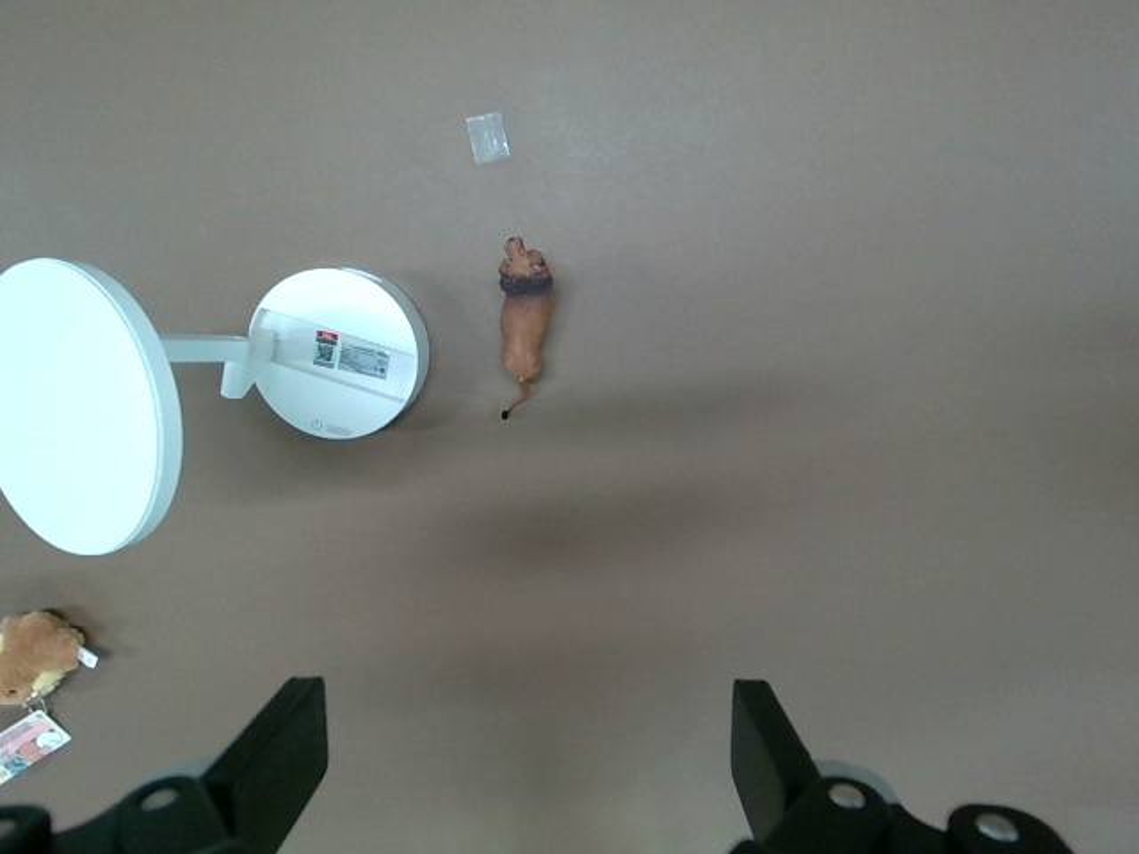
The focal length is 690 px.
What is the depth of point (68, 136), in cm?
46.8
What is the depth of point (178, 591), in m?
0.550
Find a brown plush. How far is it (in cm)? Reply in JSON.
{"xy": [34, 650], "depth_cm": 53.3}
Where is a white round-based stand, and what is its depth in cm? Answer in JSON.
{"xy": [337, 353], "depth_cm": 47.3}
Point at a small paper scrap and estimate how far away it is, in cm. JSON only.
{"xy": [486, 136], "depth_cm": 46.7}
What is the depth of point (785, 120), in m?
0.464
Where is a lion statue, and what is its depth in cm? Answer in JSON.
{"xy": [520, 326], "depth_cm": 44.6}
